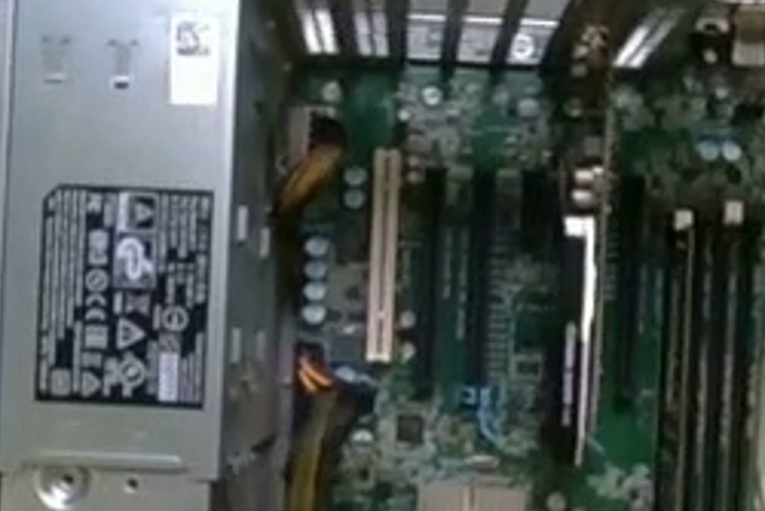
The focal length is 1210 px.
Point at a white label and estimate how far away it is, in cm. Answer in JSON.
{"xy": [197, 32], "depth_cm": 35.4}
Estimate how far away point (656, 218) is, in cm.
50.0
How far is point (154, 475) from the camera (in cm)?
35.8
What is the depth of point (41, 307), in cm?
35.6
